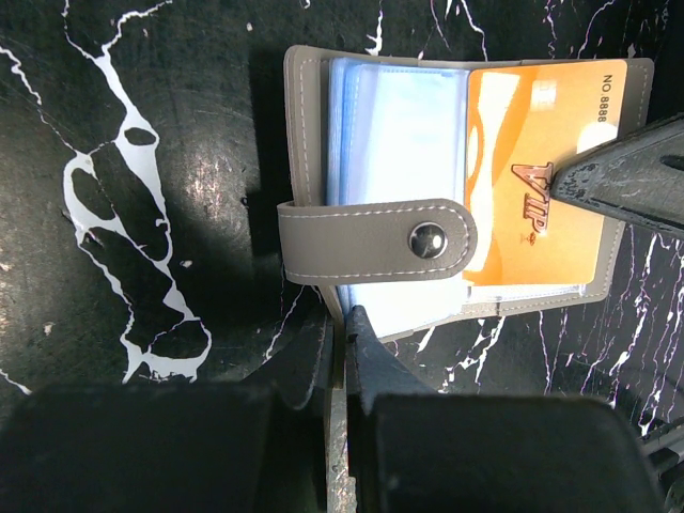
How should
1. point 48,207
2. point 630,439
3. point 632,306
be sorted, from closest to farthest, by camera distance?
point 630,439 < point 48,207 < point 632,306

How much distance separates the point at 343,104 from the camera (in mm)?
118

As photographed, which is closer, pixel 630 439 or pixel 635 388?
pixel 630 439

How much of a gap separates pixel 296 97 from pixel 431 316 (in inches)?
3.96

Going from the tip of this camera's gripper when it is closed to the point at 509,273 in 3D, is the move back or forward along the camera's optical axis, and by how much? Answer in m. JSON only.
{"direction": "forward", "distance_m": 0.022}

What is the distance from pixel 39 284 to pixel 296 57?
0.295ft

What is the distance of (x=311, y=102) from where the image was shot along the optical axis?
0.113 meters

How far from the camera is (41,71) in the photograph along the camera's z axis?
98mm

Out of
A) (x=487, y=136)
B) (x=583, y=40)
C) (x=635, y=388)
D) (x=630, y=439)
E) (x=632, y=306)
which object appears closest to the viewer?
(x=630, y=439)

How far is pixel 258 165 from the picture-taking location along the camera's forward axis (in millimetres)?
129

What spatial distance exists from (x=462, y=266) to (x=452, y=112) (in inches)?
2.69

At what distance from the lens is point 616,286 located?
0.820ft

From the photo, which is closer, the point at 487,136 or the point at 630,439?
the point at 630,439

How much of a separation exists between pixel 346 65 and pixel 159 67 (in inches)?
1.97

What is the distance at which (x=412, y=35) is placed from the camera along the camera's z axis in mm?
143

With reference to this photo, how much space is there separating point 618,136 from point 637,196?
0.028 m

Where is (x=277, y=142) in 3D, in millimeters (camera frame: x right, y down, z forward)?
(-21, -37, 130)

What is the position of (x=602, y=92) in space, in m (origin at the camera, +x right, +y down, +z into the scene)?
(0.093, -0.061, 0.149)

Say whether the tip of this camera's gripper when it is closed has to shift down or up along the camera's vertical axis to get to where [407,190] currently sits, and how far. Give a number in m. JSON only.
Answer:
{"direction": "up", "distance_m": 0.043}

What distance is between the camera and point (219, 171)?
123 millimetres

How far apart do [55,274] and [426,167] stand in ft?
0.388

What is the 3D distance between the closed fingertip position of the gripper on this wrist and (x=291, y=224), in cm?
4.9

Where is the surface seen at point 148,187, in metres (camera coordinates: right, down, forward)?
(-0.054, -0.020, 0.115)

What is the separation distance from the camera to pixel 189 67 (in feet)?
0.370

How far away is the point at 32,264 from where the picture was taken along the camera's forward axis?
0.107 m

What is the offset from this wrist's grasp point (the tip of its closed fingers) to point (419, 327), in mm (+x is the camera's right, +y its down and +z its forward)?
(33, 8, 23)

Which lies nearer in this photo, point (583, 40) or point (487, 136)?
point (487, 136)
